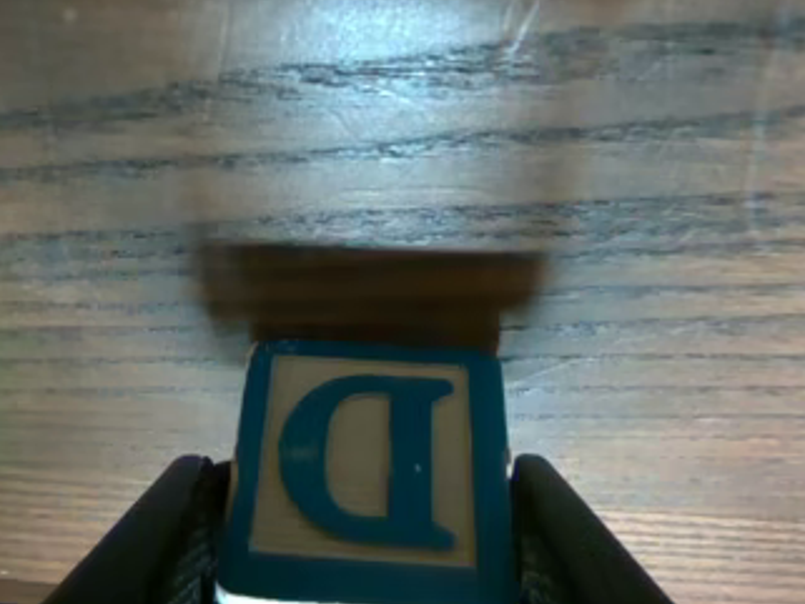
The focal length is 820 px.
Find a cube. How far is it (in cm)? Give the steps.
Location: (369, 570)
Edges: (229, 501), (507, 501)
Size in the image = 507 - 229 = 278 px
Actual size ~ 2.9 cm
Distance from the camera = focal length * actual size / size in the image = 820 * 2.9 / 278 = 8.6 cm
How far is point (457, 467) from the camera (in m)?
0.09
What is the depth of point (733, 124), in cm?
6.7
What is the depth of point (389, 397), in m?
0.09
